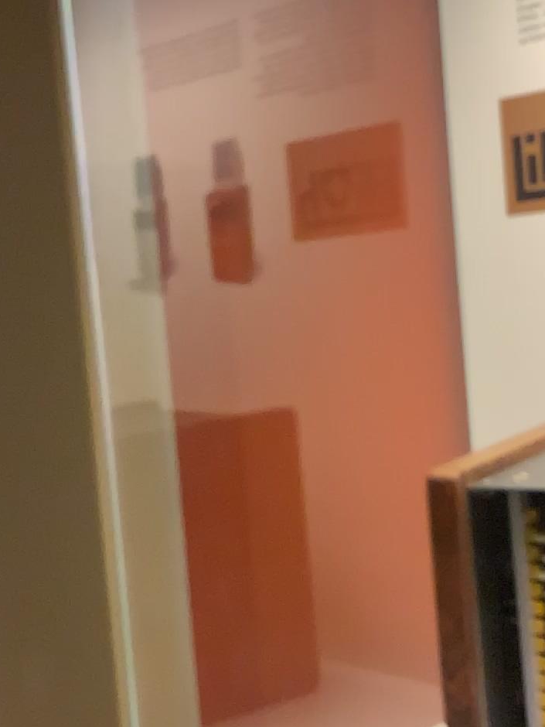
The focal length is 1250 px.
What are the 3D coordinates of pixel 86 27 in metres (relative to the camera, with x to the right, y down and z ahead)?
(-0.30, -0.53, 1.98)

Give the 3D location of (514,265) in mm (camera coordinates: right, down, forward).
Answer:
(286, -115, 1485)

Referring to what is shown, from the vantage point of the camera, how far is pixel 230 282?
1039mm

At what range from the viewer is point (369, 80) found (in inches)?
64.1

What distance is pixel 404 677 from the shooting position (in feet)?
5.58

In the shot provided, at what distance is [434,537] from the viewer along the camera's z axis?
40.8 inches

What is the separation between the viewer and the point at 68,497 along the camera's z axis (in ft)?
6.54

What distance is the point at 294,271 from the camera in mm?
1735

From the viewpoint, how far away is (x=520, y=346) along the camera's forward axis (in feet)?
4.91

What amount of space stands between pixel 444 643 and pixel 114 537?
64cm

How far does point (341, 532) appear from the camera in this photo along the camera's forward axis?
181cm

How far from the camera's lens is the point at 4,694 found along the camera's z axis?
7.13ft

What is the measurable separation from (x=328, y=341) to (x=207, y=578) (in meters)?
0.48

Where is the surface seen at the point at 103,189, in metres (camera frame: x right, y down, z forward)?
(-0.26, -0.27, 1.95)
